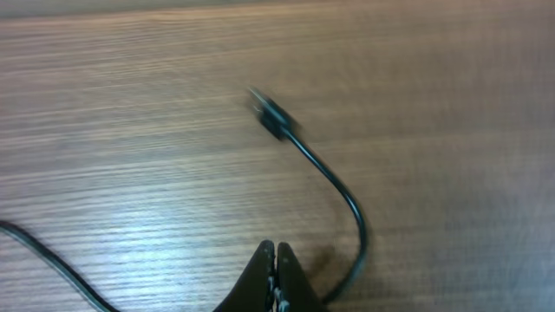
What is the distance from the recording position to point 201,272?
0.128m

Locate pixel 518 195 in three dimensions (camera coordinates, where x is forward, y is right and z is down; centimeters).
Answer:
(13.4, 11.5, 1.9)

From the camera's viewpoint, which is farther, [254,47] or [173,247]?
[254,47]

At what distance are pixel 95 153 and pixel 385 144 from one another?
15.5cm

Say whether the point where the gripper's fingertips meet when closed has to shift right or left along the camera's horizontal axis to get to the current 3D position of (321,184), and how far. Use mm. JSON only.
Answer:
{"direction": "right", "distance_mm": 22}

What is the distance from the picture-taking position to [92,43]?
0.587 feet

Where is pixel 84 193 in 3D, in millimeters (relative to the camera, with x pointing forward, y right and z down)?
(144, -100, 19)

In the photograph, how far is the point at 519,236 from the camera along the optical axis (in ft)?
0.417

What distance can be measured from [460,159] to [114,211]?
0.576 ft

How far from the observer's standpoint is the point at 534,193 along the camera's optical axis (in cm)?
13.3

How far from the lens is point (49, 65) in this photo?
17.5 centimetres

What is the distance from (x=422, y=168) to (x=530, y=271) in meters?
0.061

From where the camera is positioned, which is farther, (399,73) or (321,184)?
(399,73)

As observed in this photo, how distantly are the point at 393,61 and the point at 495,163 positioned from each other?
0.250ft

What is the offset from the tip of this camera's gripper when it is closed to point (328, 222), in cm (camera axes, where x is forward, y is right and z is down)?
(3.8, 2.5, -0.3)

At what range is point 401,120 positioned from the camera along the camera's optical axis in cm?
15.0

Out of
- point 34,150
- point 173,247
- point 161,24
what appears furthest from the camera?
point 161,24

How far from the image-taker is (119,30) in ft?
0.596

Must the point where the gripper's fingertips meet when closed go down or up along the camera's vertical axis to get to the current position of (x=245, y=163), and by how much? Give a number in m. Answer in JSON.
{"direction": "up", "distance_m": 0.030}

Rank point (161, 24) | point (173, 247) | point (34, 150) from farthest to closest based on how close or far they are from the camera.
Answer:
point (161, 24) > point (34, 150) > point (173, 247)

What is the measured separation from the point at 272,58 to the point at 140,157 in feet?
0.308

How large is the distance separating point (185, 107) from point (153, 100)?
20mm

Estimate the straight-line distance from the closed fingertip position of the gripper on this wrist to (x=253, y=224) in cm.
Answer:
4.1

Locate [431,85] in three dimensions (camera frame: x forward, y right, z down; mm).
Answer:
(157, 86, -40)

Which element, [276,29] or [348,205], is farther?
[276,29]

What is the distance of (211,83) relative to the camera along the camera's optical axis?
6.46 inches

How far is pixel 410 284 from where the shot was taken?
122 mm
